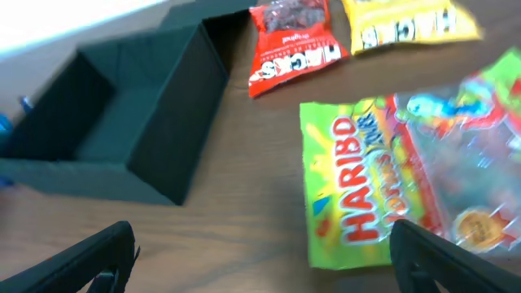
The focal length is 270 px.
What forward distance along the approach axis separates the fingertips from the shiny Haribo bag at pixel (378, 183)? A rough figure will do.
~9 cm
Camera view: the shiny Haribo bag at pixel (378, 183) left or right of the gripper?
Right
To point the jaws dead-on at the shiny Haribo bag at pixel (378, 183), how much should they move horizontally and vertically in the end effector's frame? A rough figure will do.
Right by 8 cm / down by 3 cm
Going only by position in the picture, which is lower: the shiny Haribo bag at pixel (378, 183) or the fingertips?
The fingertips
